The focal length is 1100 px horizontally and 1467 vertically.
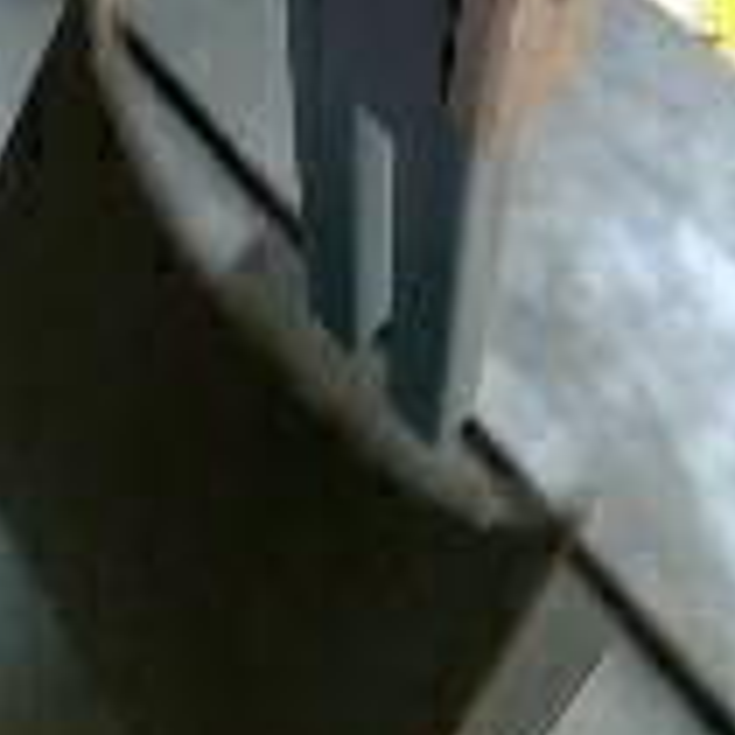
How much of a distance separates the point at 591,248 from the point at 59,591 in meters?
0.288

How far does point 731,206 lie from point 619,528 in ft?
0.420

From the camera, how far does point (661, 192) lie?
0.458m

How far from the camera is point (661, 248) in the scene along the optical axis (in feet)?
1.460

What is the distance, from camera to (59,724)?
0.186 metres

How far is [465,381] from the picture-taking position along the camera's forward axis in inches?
7.95

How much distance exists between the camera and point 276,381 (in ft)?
0.595

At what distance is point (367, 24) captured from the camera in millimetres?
156

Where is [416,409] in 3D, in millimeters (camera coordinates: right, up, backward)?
(9, -5, -206)

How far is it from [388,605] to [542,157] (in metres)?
0.312

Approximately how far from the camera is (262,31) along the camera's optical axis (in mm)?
486

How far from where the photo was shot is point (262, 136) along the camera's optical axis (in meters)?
0.460

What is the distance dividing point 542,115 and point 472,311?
0.301 metres

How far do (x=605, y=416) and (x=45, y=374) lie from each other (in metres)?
0.253

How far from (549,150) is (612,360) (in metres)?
0.080

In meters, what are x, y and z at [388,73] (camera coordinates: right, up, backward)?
(0.003, 0.033, -0.160)

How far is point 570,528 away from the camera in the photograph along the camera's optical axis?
0.527 feet

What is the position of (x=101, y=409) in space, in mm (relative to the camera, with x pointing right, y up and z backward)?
(-48, -5, -199)
